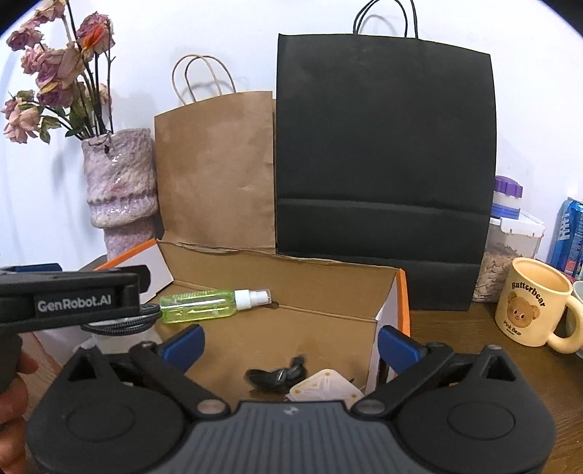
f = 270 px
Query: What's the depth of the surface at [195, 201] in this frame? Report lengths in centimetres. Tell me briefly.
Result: The surface at [195, 201] lies at roughly 36.8 centimetres from the camera.
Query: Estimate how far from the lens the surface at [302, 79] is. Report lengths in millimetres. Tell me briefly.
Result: The distance from the camera to the surface at [302, 79] is 243 millimetres.
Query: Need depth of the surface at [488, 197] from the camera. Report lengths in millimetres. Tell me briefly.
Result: The camera sees the surface at [488, 197] at a depth of 242 millimetres.
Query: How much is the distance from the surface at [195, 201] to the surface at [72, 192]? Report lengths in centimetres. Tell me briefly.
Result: Straight-line distance, the surface at [195, 201] to the surface at [72, 192]: 44.3 centimetres.
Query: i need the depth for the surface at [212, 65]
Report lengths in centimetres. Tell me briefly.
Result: The distance between the lens and the surface at [212, 65] is 33.7 centimetres.
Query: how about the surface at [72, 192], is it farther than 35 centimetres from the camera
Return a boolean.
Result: true
